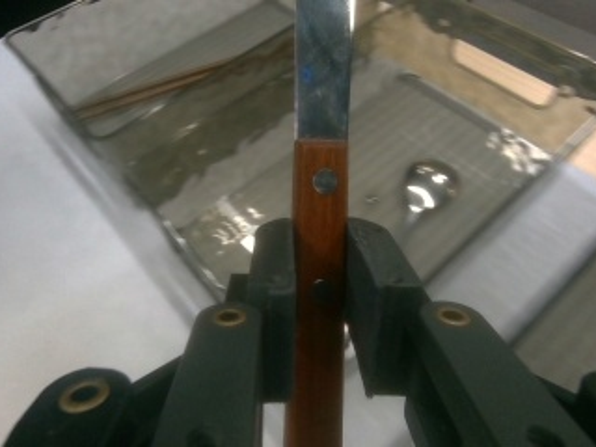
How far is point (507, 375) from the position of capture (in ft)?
0.18

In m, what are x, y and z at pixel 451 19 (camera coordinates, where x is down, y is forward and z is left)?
(-0.152, 0.304, -0.114)

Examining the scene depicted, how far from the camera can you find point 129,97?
1.172 ft

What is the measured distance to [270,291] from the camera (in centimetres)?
6.9

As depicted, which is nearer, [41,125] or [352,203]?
[352,203]

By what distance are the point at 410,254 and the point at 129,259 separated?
191 mm

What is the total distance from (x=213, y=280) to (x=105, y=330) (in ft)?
0.24

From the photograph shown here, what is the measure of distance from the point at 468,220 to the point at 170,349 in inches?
8.38

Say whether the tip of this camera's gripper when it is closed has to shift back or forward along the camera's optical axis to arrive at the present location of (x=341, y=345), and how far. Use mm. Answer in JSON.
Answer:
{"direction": "back", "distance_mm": 24}

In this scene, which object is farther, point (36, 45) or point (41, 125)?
point (41, 125)

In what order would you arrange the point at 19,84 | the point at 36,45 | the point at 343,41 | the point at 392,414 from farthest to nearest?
the point at 19,84, the point at 36,45, the point at 392,414, the point at 343,41

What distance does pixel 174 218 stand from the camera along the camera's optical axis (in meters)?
0.29

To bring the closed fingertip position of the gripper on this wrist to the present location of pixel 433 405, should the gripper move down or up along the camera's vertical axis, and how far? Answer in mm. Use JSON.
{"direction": "down", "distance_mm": 22}

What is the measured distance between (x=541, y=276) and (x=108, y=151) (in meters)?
0.28

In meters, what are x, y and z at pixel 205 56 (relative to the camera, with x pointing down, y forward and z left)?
(-0.161, 0.387, 0.089)

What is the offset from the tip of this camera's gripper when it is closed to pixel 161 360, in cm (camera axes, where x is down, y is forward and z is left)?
(7.6, 12.7, 8.7)

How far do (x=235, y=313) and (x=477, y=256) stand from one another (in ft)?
0.78

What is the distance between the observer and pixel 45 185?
1.025ft

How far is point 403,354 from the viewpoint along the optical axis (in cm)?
7.2

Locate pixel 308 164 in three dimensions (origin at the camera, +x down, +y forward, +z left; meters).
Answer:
(-0.013, 0.087, -0.002)

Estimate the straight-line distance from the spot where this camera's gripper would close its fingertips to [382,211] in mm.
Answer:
185

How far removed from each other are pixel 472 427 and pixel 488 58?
0.32m

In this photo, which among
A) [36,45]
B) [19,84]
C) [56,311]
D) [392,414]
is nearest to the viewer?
[392,414]

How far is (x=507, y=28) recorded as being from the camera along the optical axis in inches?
10.98

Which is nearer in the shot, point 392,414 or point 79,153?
point 392,414

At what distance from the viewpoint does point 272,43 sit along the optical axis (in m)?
0.28

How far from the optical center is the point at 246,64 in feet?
0.89
